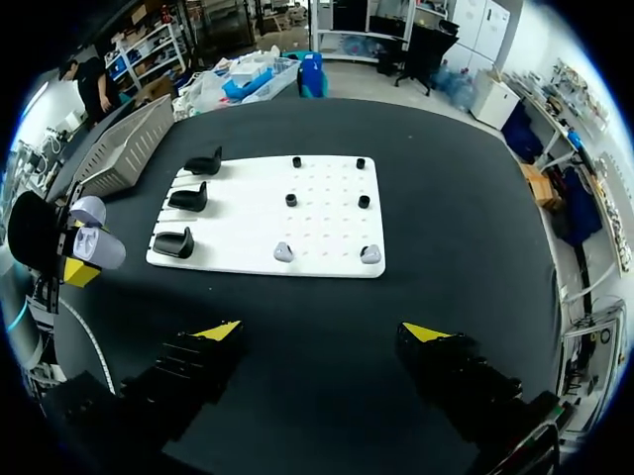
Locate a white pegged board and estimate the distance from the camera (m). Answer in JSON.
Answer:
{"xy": [238, 232], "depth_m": 0.222}

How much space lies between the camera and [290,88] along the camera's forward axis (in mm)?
607

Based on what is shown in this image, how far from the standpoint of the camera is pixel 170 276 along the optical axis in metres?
0.210

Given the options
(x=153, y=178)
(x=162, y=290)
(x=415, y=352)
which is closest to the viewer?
(x=415, y=352)

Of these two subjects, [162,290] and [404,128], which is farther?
[404,128]

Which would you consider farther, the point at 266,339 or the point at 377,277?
the point at 377,277

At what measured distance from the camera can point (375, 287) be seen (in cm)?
20.4

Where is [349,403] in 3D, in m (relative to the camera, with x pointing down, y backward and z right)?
(0.151, -0.161, 0.027)

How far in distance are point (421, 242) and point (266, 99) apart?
645 millimetres

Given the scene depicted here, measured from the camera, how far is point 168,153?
302 millimetres

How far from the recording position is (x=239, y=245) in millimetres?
216

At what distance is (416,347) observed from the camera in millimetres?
79

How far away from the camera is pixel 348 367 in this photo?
0.175m

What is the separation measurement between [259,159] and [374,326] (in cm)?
25.3

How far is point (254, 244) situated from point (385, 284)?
144 millimetres

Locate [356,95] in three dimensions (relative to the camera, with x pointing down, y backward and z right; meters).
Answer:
(-1.521, -1.647, 0.344)

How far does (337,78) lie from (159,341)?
268.3 cm

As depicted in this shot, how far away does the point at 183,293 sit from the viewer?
203mm
